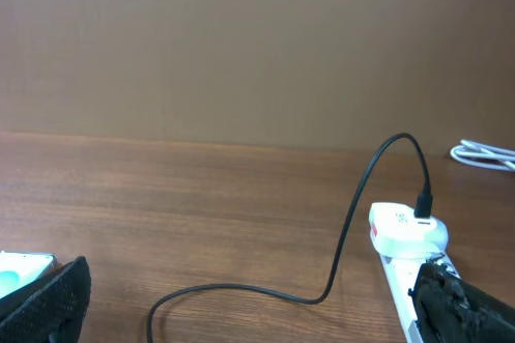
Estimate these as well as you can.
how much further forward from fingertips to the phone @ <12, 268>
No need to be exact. 7 inches
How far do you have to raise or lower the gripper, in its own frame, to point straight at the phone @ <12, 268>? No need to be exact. 7 inches down
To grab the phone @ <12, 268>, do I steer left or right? left
